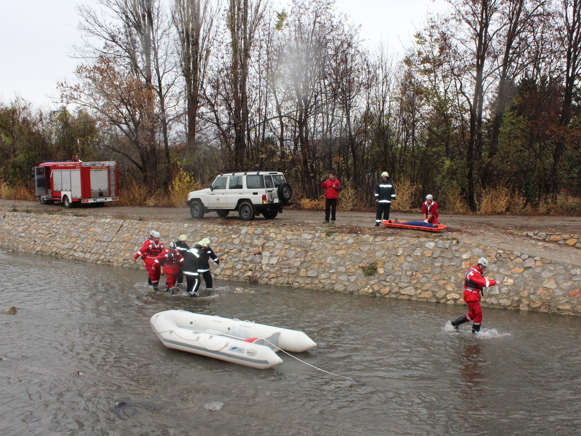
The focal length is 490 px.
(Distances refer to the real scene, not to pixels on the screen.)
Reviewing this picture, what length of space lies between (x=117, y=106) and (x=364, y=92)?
14895 mm

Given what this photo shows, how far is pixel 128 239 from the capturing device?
1946cm

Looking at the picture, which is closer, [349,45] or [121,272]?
[121,272]

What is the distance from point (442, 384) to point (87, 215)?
1979 centimetres

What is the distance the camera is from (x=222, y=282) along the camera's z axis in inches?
604

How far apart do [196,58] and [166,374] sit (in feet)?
89.2

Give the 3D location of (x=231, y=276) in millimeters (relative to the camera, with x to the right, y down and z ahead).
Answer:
(-1898, 1869, 15750)

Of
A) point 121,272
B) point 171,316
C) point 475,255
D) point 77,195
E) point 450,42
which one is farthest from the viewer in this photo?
point 77,195

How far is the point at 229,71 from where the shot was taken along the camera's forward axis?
93.1 feet

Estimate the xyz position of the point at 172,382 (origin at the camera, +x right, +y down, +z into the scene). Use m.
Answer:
(-1.87, 2.61, 7.80)

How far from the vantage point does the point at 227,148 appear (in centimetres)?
2882

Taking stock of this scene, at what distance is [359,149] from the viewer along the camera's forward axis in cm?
2644

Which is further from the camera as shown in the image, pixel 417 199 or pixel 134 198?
pixel 134 198

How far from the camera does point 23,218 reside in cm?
2434

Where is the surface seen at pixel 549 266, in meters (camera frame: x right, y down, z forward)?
(6.50, 1.21, 12.01)

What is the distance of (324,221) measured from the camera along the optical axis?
715 inches

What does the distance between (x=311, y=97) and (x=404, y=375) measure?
67.1 ft

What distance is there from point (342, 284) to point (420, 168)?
13.9 m

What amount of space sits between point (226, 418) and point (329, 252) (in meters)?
8.89

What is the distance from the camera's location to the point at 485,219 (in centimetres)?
1832

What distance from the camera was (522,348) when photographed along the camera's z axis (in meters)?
8.97

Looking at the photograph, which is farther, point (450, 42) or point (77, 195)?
point (77, 195)

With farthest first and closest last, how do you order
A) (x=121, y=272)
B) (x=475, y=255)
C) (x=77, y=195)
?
1. (x=77, y=195)
2. (x=121, y=272)
3. (x=475, y=255)
